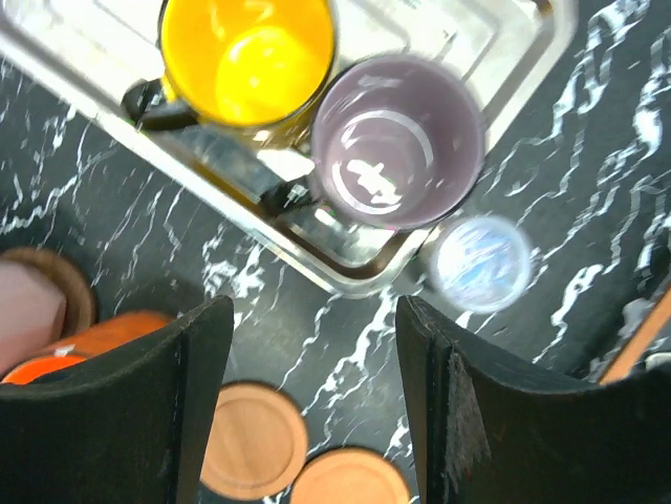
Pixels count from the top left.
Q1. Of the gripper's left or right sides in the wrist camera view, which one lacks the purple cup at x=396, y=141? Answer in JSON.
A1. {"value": "left"}

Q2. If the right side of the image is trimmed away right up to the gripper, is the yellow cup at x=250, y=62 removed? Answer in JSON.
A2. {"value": "no"}

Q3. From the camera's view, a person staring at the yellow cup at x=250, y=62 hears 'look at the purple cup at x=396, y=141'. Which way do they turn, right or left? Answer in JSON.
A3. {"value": "right"}

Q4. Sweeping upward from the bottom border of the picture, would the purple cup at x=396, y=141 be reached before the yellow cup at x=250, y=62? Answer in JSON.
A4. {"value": "yes"}

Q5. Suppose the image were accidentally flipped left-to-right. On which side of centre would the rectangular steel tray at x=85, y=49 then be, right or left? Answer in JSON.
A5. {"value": "right"}

